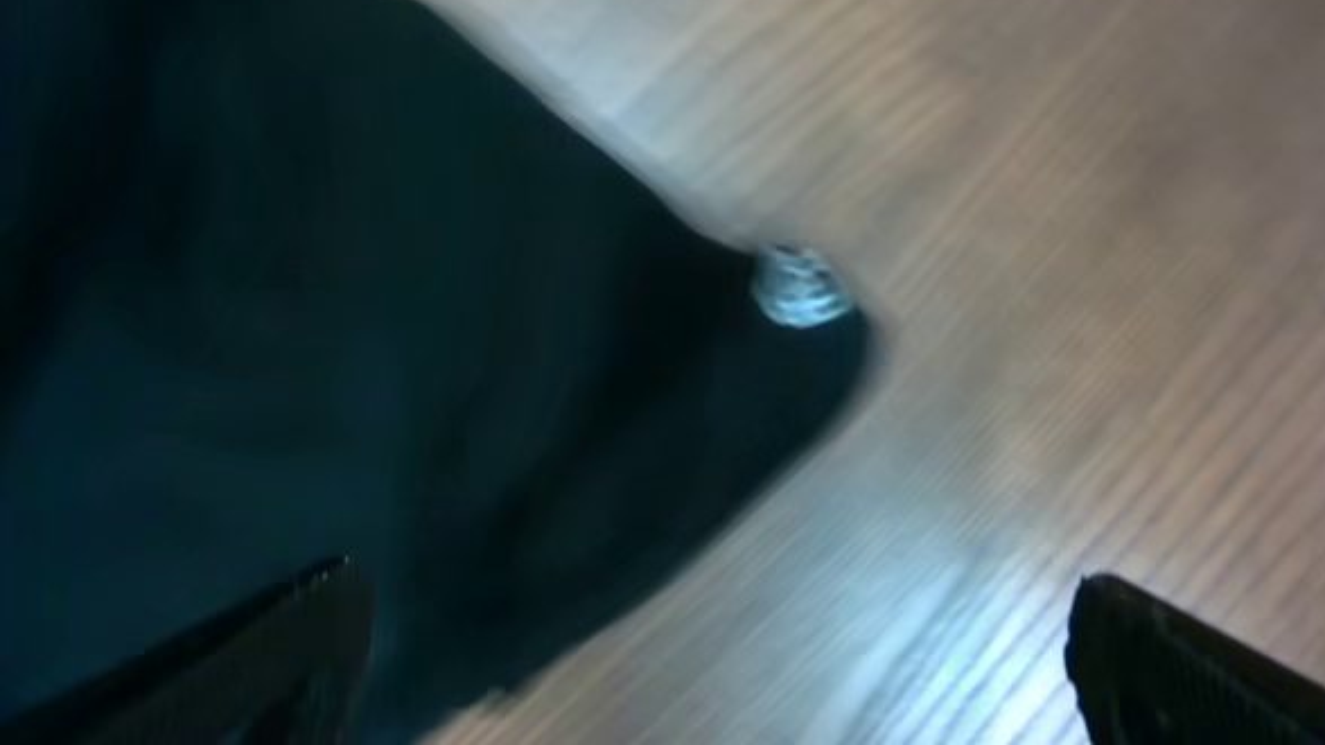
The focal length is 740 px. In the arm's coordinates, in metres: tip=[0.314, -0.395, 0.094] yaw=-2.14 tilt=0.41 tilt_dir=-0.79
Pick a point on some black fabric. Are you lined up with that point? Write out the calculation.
Black fabric: pixel (384, 346)
Where the gripper would land: (686, 450)
Error right in the image ≈ -0.075 m
Error up in the image ≈ 0.027 m
Image right, in the arm's axes = (cos(yaw), sin(yaw)) = (cos(-2.14), sin(-2.14)) = (-0.539, -0.842)
Image up, in the arm's axes = (-sin(yaw), cos(yaw)) = (0.842, -0.539)
Move = error right × image right + error up × image up = -0.075 × (-0.539, -0.842) + 0.027 × (0.842, -0.539) = (0.063, 0.049) m
Target = tip + move = (0.314, -0.395) + (0.063, 0.049) = (0.377, -0.346) m
Length of the move = √(0.063² + 0.049²) = 0.080 m
Lined up (within 0.02 m)? 0.080 ≥ 0.02, so no
